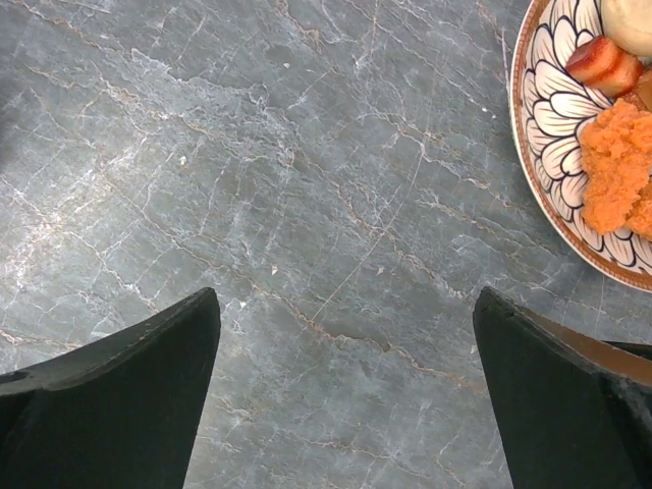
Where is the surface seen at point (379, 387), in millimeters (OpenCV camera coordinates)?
(30, 80, 244)

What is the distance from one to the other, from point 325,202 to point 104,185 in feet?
0.364

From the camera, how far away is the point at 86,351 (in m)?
0.094

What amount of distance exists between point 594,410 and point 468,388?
189 millimetres

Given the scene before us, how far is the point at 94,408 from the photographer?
0.078 metres

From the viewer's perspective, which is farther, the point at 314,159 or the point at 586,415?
the point at 314,159

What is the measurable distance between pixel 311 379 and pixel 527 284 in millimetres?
138

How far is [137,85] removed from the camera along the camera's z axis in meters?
0.227

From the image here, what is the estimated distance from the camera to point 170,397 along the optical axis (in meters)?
0.109

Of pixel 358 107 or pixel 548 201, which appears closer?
pixel 548 201

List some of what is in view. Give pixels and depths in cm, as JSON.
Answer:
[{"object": "food", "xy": [625, 163], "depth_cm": 22.1}, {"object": "patterned plate", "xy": [545, 122], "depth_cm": 24.4}]

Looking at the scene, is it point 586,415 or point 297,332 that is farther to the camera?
point 297,332

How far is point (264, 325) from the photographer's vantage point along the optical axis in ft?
0.772

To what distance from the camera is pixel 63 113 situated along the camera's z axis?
222 millimetres

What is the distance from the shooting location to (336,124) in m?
0.240

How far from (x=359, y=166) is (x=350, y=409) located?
0.438ft

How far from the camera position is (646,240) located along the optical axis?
24.9 centimetres

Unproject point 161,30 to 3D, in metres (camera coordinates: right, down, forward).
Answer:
(-0.083, -0.109, 0.228)
